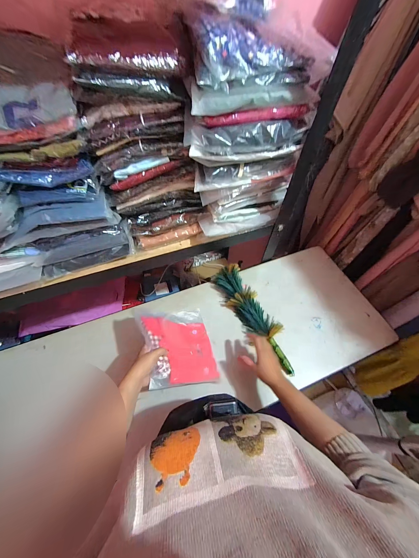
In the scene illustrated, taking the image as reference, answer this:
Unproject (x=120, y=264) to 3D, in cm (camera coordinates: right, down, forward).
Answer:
(-27.9, -4.5, 68.9)

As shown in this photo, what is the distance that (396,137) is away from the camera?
597 millimetres

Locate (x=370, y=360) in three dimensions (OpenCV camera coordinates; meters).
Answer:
(0.762, 0.385, 1.034)

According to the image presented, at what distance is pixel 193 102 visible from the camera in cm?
44.0

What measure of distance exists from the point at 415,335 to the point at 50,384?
4.341 ft

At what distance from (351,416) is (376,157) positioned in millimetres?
1206

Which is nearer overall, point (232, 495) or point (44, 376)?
point (232, 495)

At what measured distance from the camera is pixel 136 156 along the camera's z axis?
21.19 inches

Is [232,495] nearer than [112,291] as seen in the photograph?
Yes

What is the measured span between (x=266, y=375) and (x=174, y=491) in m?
0.35

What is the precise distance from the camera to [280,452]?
26.6cm

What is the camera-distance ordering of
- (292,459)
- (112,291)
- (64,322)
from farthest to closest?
(112,291) > (64,322) > (292,459)

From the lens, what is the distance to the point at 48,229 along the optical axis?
55.0cm

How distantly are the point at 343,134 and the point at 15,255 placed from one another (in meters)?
1.06

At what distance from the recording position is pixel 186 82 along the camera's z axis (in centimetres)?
47.8

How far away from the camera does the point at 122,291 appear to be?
1240mm

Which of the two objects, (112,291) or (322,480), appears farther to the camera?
(112,291)

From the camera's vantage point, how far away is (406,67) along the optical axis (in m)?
0.55

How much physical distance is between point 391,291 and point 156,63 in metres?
0.99

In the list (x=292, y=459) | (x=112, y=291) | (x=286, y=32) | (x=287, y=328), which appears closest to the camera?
(x=292, y=459)

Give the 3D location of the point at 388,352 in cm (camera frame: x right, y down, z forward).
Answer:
(77.1, 31.9, 94.3)

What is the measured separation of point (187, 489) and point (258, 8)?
94.8 centimetres

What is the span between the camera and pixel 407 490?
0.27 meters
